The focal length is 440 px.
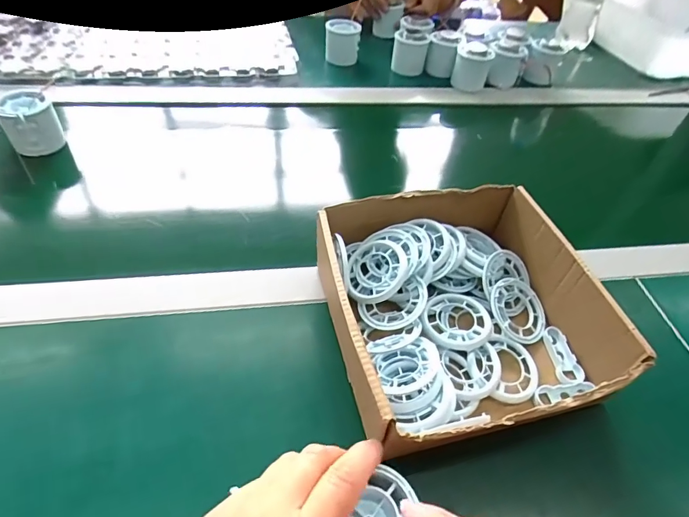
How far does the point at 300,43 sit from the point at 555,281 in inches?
23.78

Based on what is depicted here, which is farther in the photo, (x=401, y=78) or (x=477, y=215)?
(x=401, y=78)

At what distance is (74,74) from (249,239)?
38.5cm

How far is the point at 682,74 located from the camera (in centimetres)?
79.1

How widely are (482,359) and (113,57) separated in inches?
24.75

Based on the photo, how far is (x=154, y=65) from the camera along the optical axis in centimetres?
61.6

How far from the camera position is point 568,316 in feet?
1.193

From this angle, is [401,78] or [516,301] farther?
[401,78]

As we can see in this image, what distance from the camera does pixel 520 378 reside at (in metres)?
0.347

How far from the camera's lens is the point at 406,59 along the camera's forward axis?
69.0 cm

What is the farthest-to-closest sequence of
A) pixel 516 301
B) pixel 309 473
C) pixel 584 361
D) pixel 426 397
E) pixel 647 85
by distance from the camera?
pixel 647 85 → pixel 516 301 → pixel 584 361 → pixel 426 397 → pixel 309 473

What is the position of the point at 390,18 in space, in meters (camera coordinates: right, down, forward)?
(0.081, -0.422, 0.773)

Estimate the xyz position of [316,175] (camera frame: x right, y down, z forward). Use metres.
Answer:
(-0.078, -0.230, 1.221)

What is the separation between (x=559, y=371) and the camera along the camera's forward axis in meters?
0.353

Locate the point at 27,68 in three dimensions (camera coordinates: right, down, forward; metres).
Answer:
(-0.421, -0.252, 0.583)

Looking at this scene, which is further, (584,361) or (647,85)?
(647,85)

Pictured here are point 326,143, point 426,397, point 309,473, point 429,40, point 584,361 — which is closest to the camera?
point 309,473

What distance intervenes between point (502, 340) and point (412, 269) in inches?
3.79

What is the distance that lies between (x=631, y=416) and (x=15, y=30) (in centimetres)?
90.8

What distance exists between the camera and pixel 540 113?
0.955 metres

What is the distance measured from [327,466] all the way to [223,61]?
595 millimetres

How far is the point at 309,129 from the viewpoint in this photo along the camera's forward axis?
3.902ft

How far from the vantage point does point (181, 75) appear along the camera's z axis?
24.55 inches
